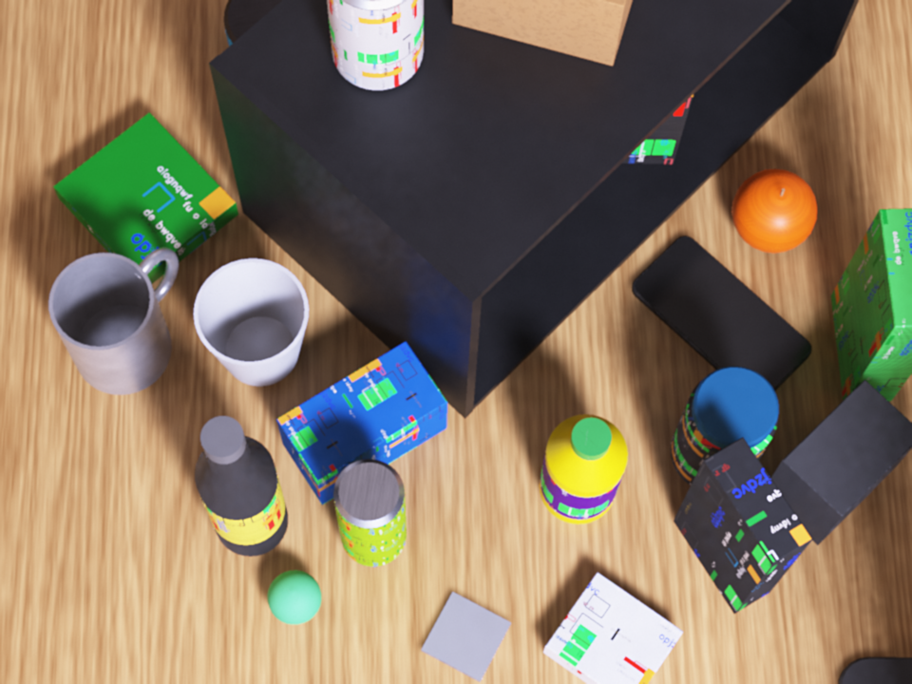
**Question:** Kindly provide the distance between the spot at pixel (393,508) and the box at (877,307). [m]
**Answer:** Around 0.40 meters.

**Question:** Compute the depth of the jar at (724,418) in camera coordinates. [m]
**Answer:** Around 1.41 meters.

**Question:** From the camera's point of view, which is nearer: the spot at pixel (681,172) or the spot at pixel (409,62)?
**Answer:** The spot at pixel (409,62).

